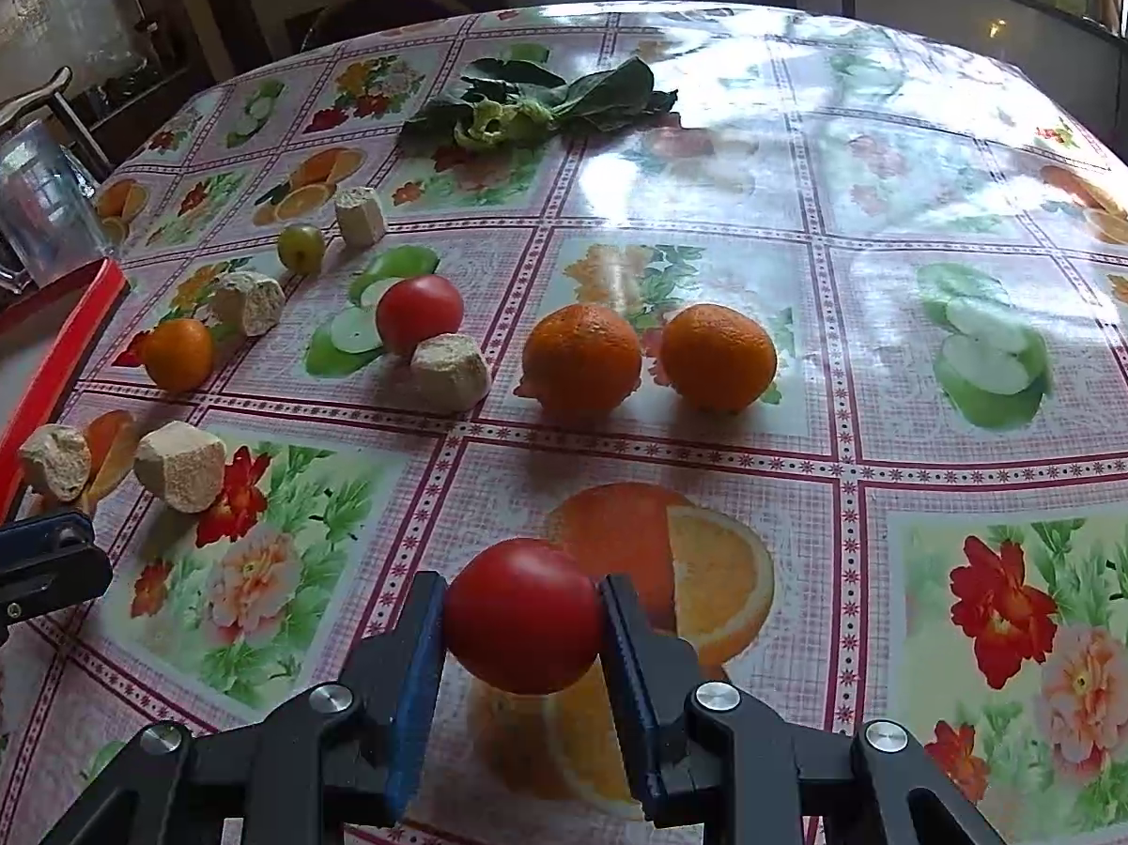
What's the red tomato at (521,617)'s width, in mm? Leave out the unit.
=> 31
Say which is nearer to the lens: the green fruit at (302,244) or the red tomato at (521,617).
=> red tomato
